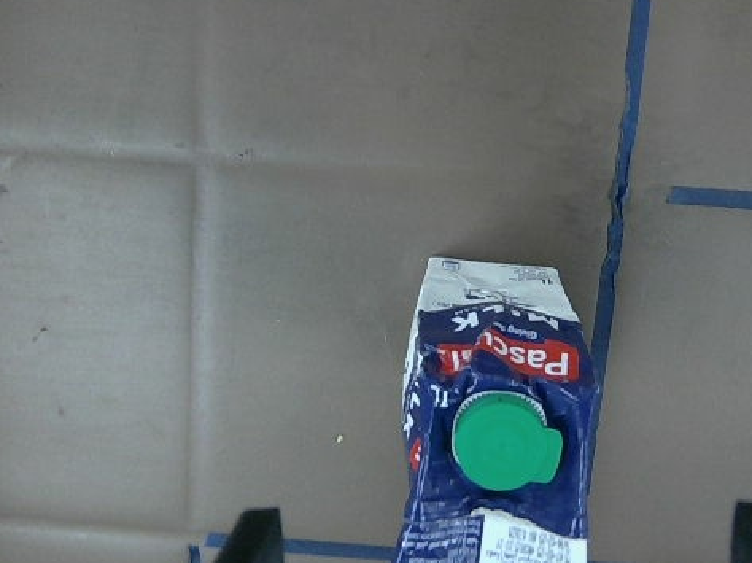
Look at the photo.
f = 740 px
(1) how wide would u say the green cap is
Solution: Approximately 1.4 inches.
